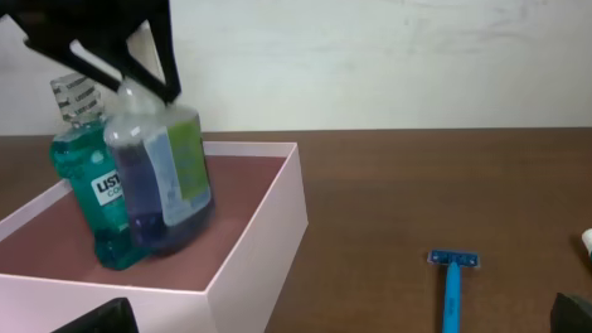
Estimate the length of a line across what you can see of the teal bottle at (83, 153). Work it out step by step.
Actual size ≈ 17.3 cm
Edge pixels: (61, 79), (118, 268)
Size in the image = √((118 - 61)² + (268 - 79)²) = 197 px
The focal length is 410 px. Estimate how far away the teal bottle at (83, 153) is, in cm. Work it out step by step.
Distance from the camera = focal length · actual size / size in the image = 410 · 17.3 / 197 = 36.0 cm
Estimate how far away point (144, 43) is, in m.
0.292
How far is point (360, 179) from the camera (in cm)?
49.8
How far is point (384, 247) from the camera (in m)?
0.382
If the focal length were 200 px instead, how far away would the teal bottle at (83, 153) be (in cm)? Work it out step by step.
Distance from the camera = focal length · actual size / size in the image = 200 · 17.3 / 197 = 17.6 cm
